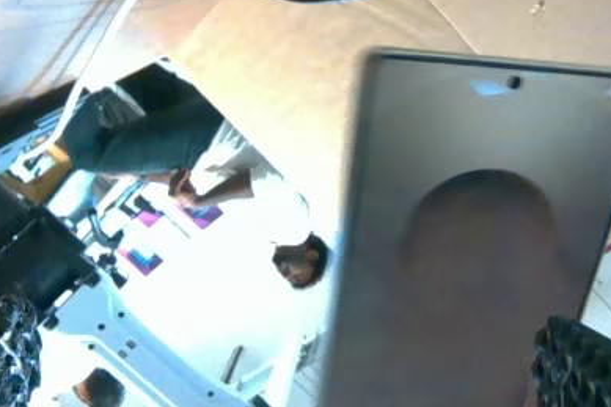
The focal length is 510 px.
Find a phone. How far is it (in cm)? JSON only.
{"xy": [498, 140], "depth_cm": 12.3}
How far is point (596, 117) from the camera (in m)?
0.12
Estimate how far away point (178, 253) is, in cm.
423.5
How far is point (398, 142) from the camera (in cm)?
12.2
